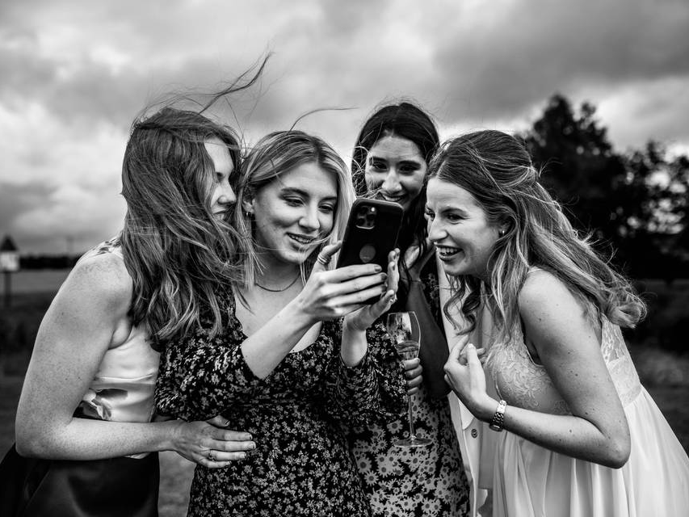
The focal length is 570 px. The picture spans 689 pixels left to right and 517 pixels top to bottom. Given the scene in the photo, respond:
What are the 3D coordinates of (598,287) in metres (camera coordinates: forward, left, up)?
(2.94, -1.32, -0.15)

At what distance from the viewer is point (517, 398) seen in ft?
10.1

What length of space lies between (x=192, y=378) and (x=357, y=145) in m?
2.58

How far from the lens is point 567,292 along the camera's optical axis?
9.30 feet

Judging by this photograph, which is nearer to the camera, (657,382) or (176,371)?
(176,371)

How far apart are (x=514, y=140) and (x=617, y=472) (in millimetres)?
1956

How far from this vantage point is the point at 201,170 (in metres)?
2.86

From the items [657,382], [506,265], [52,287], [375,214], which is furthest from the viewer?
[52,287]

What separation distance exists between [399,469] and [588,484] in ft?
3.28

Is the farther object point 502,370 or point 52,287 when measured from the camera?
point 52,287

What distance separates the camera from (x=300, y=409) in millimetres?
2765

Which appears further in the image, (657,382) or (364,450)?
(657,382)

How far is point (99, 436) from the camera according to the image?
256 centimetres

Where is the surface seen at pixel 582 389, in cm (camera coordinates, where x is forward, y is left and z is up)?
(271, -114, -63)

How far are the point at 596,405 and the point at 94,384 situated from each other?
2363 millimetres

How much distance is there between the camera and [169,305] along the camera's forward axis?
2.62 meters

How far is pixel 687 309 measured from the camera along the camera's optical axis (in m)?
29.9

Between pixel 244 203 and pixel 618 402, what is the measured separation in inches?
84.6

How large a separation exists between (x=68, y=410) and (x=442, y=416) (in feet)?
6.70

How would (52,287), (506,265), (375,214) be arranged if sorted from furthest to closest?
1. (52,287)
2. (506,265)
3. (375,214)

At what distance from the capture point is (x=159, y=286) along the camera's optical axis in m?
2.65

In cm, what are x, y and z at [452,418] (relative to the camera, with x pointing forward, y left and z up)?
(359, -69, -102)

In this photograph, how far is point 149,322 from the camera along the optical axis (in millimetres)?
2626
